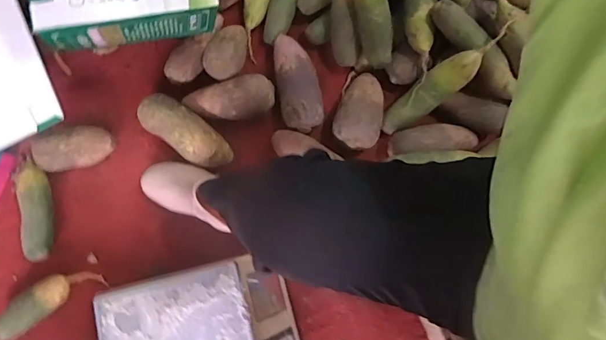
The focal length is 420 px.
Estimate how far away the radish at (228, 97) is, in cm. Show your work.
Edge pixels: (184, 104), (272, 84)
True size ≈ 16.7 cm
Size in pixels = √((272 - 184)² + (104 - 84)²) = 90 px
Depth = focal length × true size / size in pixels = 420 × 16.7 / 90 = 77.9 cm
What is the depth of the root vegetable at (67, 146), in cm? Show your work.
Edge pixels: (30, 153), (114, 140)
True size ≈ 15.4 cm
Size in pixels = √((114 - 30)² + (153 - 140)²) = 85 px
Depth = focal length × true size / size in pixels = 420 × 15.4 / 85 = 76.1 cm
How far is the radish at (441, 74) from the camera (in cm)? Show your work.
Edge pixels: (384, 118), (512, 22)
True size ≈ 27.5 cm
Size in pixels = √((512 - 384)² + (118 - 22)²) = 160 px
Depth = focal length × true size / size in pixels = 420 × 27.5 / 160 = 72.2 cm
